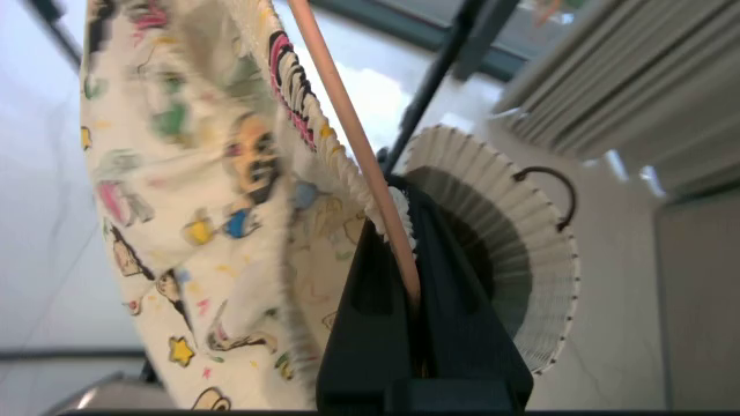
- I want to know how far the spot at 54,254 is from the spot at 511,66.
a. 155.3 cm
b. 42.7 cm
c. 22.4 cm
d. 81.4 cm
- a
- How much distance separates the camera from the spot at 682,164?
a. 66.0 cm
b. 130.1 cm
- b
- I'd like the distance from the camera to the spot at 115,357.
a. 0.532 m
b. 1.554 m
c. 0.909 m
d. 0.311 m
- c
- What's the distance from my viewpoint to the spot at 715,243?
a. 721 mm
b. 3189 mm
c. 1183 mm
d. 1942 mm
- c
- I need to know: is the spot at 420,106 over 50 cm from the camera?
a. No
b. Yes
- b
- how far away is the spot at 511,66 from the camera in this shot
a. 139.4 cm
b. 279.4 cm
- a
